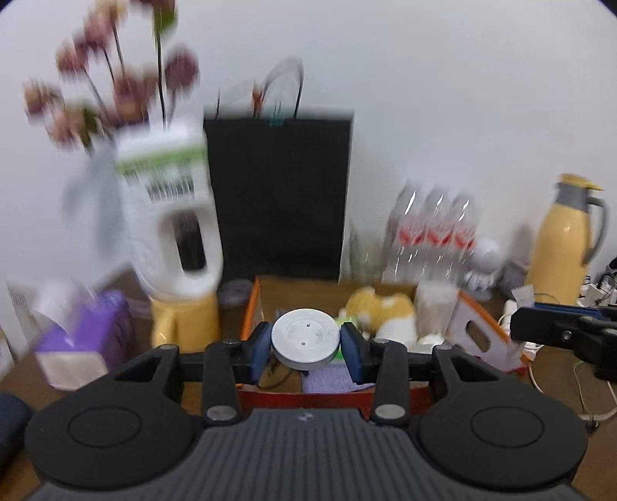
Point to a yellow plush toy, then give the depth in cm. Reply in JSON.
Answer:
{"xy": [379, 304], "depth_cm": 39.5}

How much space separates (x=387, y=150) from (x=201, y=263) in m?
0.404

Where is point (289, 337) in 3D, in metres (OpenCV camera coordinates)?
(-0.009, 0.040, 0.140)

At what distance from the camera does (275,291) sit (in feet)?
1.409

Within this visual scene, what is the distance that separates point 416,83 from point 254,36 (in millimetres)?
336

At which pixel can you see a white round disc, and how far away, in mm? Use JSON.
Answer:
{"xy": [305, 338], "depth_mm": 140}

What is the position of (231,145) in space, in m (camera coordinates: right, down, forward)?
(-0.124, -0.183, 0.433)

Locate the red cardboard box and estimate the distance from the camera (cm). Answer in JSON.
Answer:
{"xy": [481, 339], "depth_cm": 34.8}

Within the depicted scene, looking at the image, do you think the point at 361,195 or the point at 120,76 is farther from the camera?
the point at 361,195

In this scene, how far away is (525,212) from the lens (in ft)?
1.830

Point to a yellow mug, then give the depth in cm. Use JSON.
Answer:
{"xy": [193, 323], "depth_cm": 33.6}

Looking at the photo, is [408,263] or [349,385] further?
[408,263]

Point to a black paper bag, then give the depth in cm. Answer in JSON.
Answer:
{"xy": [277, 192], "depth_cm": 45.5}

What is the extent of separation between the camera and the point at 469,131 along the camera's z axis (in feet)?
1.642

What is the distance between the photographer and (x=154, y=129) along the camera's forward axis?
0.860 feet

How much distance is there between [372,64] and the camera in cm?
46.1

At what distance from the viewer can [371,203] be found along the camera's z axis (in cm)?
56.7

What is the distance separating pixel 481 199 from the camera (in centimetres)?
55.3

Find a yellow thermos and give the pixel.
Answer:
(566, 246)

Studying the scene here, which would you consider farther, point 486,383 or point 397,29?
point 397,29

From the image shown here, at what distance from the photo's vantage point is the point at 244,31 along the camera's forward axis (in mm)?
433

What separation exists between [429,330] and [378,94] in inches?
17.28

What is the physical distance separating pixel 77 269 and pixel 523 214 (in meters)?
1.203
